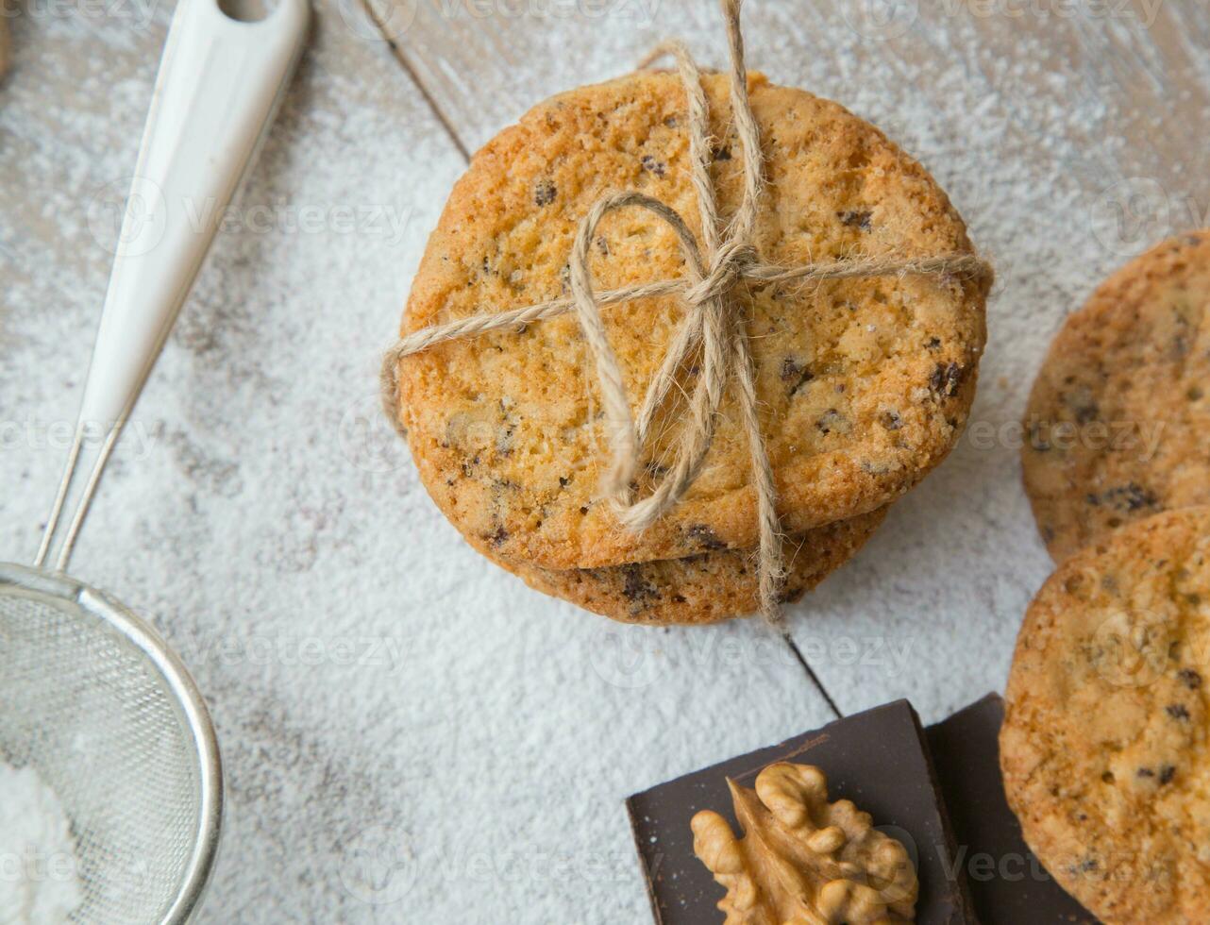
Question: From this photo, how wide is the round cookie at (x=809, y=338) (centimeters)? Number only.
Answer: 7.7

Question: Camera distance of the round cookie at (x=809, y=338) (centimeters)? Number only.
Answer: 21.0

